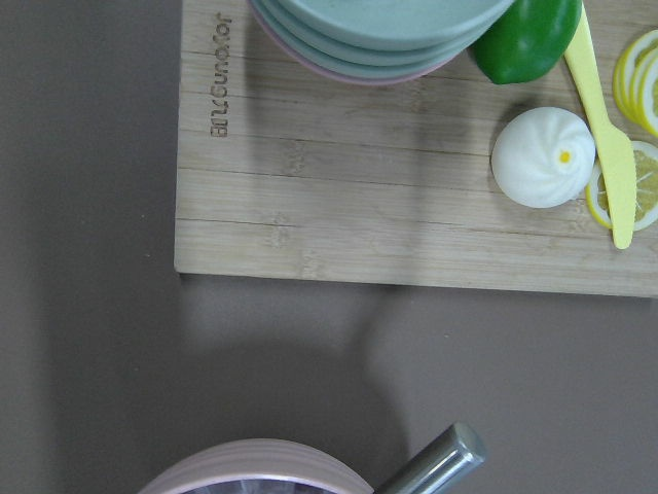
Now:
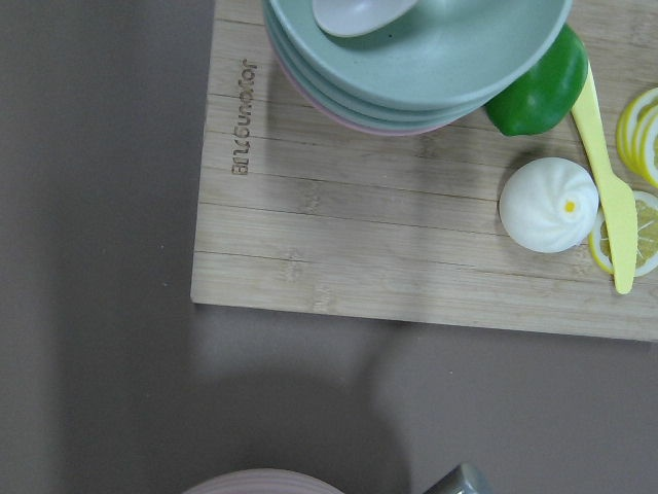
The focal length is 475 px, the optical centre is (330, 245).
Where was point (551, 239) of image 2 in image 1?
[546, 192]
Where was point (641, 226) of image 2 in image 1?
[639, 178]
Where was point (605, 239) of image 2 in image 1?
[602, 192]
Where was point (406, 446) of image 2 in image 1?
[403, 411]
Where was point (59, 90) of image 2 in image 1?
[25, 54]
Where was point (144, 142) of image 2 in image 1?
[118, 107]
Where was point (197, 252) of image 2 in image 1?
[179, 220]
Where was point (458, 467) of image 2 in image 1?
[451, 427]
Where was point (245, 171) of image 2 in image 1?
[224, 133]
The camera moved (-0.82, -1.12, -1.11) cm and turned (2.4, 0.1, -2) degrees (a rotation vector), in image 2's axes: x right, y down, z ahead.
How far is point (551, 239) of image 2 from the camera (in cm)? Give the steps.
Match in image 1: (546, 192)
Lens distortion: small
Corrected for the turn = (546, 192) rotated by (-2.4, -0.1, 2) degrees = (546, 220)
Parallax in y = 220 - 239 = -19 px
Pixels from centre = 220 - 245 = -25 px
Depth = (focal length · move down - pixels from centre · move ahead) / parallax = (475 · (-1.12) - (-25) · (-1.11)) / (-19) = (-532 - 27.75) / (-19) = -559.75 / (-19) = 29.5 cm
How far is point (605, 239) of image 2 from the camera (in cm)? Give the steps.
Match in image 1: (602, 192)
Lens distortion: small
Corrected for the turn = (602, 192) rotated by (-2.4, -0.1, 2) degrees = (601, 222)
Parallax in y = 222 - 239 = -17 px
Pixels from centre = 222 - 245 = -23 px
Depth = (focal length · move down - pixels from centre · move ahead) / parallax = (475 · (-1.12) - (-23) · (-1.11)) / (-17) = (-532 - 25.53) / (-17) = -557.53 / (-17) = 32.8 cm
